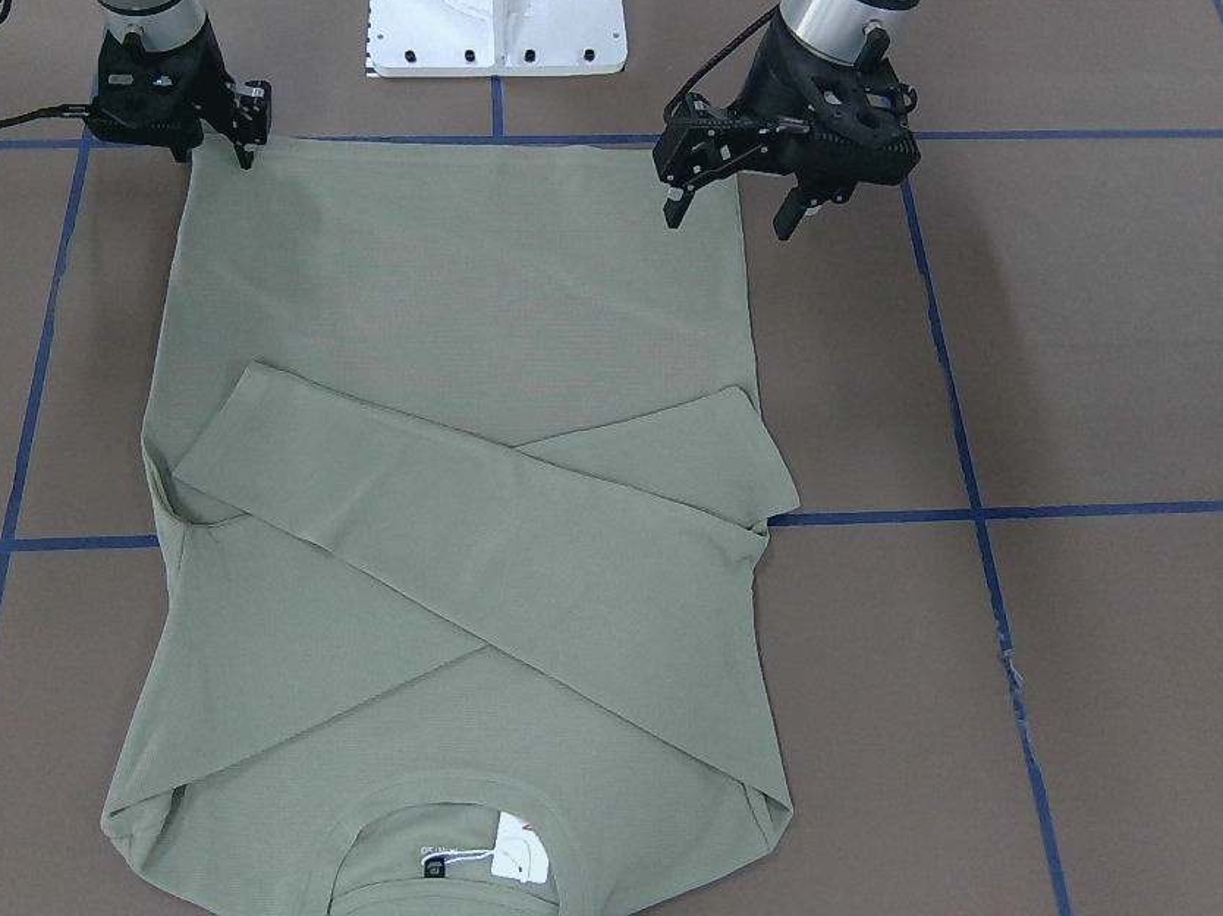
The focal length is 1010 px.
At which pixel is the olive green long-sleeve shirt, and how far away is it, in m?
(465, 499), 0.831 m
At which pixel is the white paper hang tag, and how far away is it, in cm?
(519, 855), 72.6 cm
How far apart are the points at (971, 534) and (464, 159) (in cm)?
57.5
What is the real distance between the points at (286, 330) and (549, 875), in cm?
49.3
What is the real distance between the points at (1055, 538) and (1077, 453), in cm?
8.6
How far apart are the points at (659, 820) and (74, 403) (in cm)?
58.7
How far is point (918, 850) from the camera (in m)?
0.747
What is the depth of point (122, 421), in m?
0.856
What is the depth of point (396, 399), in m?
0.875
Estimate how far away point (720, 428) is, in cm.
87.7
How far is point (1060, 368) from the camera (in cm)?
92.0
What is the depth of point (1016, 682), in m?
0.801
